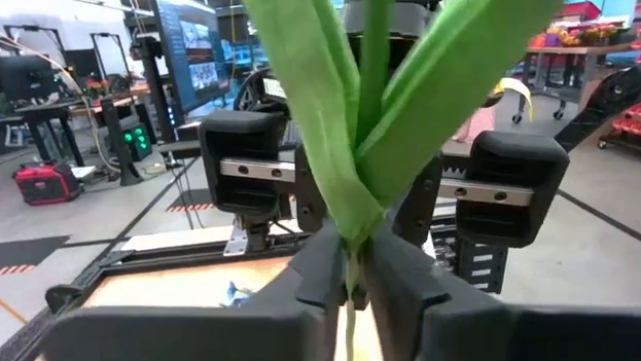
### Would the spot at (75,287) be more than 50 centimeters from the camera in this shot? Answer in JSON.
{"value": true}

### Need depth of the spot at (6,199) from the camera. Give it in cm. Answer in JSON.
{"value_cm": 387}

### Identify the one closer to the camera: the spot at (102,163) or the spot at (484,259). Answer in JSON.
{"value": "spot at (484,259)"}

